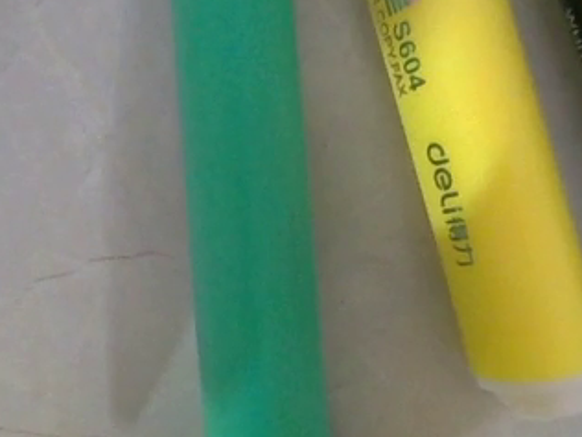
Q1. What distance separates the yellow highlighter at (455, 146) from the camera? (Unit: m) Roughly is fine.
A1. About 0.08 m.

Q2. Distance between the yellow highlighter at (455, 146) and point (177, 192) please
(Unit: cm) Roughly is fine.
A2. The distance is about 4 cm.

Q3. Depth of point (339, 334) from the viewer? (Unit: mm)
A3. Close to 96 mm.

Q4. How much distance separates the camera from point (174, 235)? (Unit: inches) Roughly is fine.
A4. 4 in, roughly.

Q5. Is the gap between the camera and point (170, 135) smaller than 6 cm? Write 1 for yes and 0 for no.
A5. 0

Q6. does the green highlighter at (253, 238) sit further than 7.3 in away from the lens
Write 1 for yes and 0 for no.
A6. 0

